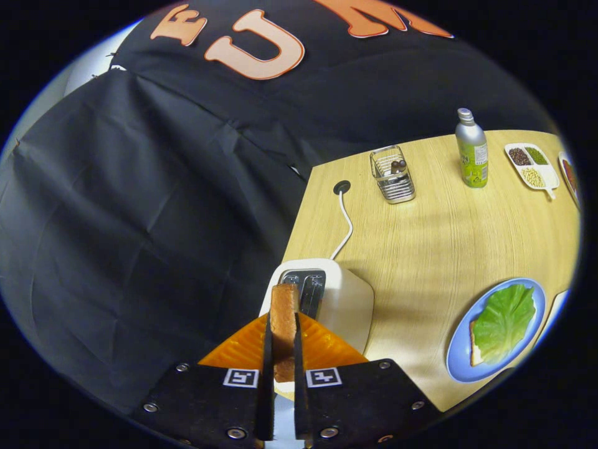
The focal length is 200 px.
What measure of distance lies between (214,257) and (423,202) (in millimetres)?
721

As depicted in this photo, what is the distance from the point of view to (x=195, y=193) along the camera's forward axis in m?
0.71

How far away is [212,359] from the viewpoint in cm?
7.1

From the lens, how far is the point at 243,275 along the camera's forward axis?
2.631 ft

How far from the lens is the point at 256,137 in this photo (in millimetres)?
814

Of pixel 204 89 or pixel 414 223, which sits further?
pixel 204 89

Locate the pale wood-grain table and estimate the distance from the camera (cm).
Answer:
(440,249), 31.4 cm

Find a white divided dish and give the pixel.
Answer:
[530,165]

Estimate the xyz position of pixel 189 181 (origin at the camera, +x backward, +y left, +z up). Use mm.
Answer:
(-697, 422, 196)

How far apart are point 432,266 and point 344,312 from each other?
20.5 cm

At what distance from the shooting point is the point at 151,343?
0.47m

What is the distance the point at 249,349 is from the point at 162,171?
2.596 feet

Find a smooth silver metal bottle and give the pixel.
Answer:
(471,148)

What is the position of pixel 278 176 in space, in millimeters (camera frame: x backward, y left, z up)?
(-925, 92, 259)

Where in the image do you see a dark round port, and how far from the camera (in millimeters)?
[342,187], 577 millimeters

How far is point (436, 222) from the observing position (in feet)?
1.13

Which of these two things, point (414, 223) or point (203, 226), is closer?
point (414, 223)

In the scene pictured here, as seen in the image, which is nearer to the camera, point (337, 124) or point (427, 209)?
point (427, 209)

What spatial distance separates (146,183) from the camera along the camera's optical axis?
1.923ft

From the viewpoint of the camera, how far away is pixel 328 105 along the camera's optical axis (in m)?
0.60

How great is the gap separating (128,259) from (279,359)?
708 mm

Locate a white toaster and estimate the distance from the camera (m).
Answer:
[344,299], 0.237 m

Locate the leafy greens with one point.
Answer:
(504,322)
